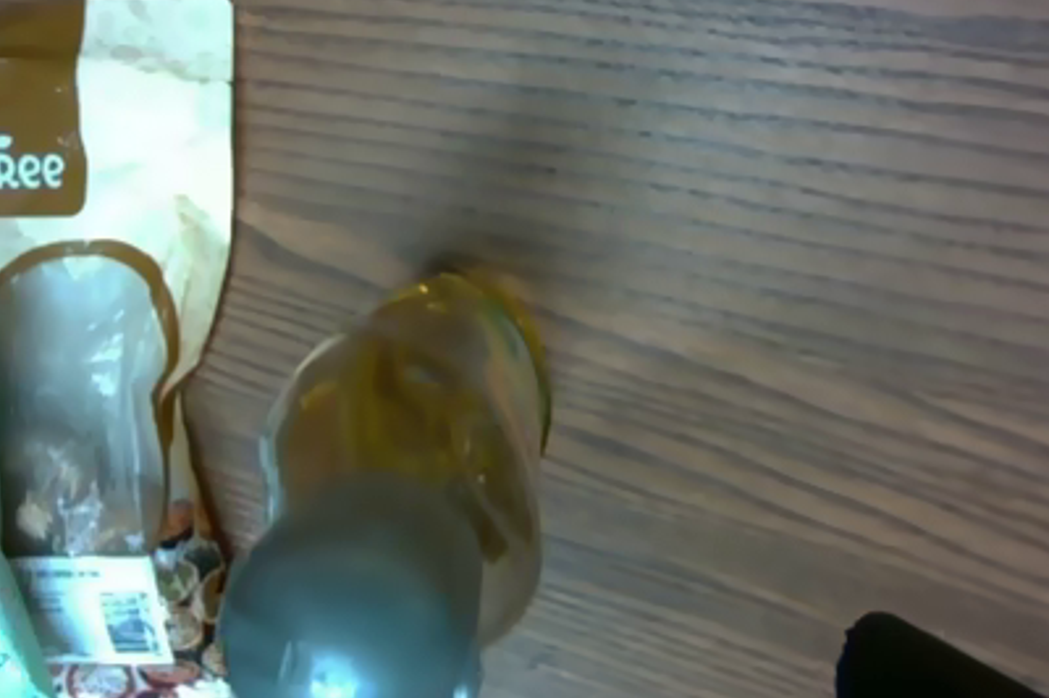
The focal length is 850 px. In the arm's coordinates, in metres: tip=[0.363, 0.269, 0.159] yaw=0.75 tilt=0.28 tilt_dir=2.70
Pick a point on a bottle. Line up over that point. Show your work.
Bottle: at (384, 581)
Spot straight below the gripper: (432, 647)
Offset right in the picture: about -0.006 m
Offset up in the picture: about 0.007 m
Picture right, in the arm's axes = (cos(yaw), sin(yaw)) = (cos(0.75), sin(0.75)) = (0.732, 0.682)
Picture up, in the arm's axes = (-sin(yaw), cos(yaw)) = (-0.682, 0.732)
Move = offset right * picture right + offset up * picture up = -0.006 * (0.732, 0.682) + 0.007 * (-0.682, 0.732) = (-0.009, 0.001) m
Target = tip + move = (0.363, 0.269) + (-0.009, 0.001) = (0.354, 0.270) m
Length of the move = sqrt((-0.009)^2 + 0.001^2) = 0.009 m
Lined up before the move (within 0.02 m)? 0.009 < 0.02, so yes
